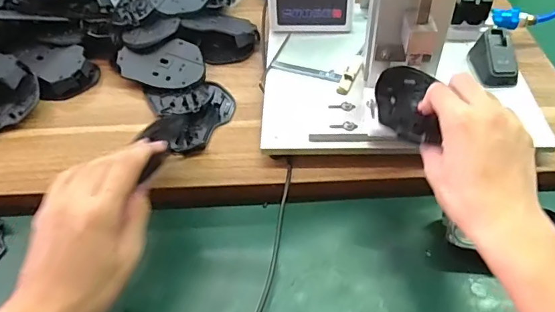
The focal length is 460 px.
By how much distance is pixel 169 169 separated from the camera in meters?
0.482

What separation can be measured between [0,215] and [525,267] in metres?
0.482

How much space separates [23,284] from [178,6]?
1.354 ft

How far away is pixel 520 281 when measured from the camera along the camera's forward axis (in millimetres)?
300

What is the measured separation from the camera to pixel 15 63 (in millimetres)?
551

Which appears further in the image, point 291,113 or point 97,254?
point 291,113

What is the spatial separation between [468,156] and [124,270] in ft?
0.910

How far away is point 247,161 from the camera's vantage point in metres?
0.494

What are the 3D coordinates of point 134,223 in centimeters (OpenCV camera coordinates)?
(-11.3, 5.4, 37.4)

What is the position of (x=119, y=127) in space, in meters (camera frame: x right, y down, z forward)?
(-0.180, -0.033, 0.533)

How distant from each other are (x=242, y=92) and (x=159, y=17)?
16.0cm

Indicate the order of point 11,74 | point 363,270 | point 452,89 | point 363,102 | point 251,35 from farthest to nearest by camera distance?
point 251,35 → point 11,74 → point 363,102 → point 363,270 → point 452,89

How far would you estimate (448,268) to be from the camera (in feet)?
1.409

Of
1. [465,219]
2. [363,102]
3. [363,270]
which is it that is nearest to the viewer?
[465,219]

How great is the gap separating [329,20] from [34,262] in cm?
42.5

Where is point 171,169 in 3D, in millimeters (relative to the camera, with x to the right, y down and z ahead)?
(-110, 14, 483)

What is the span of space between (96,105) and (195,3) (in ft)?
0.648

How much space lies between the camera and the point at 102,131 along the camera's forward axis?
0.528 m

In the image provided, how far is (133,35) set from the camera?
597mm

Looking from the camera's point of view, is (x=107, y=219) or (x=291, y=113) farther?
(x=291, y=113)

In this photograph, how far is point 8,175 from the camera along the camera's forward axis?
19.30 inches

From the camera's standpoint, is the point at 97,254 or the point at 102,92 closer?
the point at 97,254

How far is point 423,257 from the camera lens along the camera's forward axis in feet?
1.448
